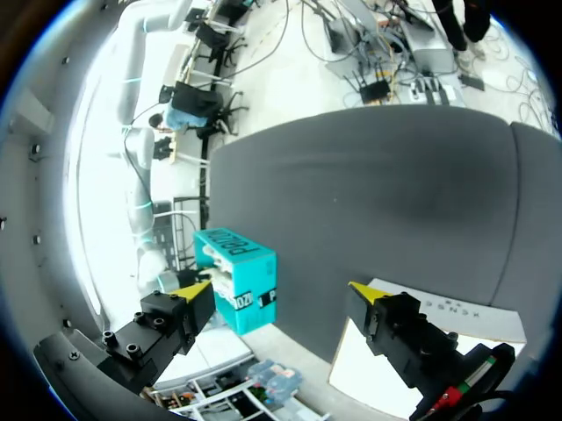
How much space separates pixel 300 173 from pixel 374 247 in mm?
262

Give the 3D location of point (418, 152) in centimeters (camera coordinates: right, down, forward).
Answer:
(24.6, -11.5, 25.5)

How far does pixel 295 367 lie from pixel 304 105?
2840mm

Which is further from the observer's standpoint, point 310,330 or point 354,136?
point 310,330

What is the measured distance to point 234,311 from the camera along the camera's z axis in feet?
2.104

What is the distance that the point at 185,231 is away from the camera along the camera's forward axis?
301.0cm

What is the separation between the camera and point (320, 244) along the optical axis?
44.6 cm

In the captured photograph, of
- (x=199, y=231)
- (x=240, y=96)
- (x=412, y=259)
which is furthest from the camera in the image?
(x=240, y=96)

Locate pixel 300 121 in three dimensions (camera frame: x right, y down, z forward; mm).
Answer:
(50, -258, 459)

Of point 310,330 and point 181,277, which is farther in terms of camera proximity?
point 181,277

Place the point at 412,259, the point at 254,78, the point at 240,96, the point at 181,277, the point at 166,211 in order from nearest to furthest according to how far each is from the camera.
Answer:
the point at 412,259 < the point at 181,277 < the point at 254,78 < the point at 240,96 < the point at 166,211

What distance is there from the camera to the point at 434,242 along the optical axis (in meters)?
0.247

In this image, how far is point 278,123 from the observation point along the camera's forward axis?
160.8 centimetres

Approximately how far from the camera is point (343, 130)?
0.368 meters

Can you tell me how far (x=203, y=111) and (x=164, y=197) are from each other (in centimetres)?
162.7

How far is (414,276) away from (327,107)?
132.0 centimetres

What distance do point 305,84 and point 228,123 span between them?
1.336m

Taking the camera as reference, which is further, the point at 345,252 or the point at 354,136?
the point at 345,252

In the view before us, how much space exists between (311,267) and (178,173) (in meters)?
3.063

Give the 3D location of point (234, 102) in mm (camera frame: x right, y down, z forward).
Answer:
(-679, -1626, 2230)

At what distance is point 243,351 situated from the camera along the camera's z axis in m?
2.430

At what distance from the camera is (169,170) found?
2.635m

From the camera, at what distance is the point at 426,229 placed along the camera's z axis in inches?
10.18
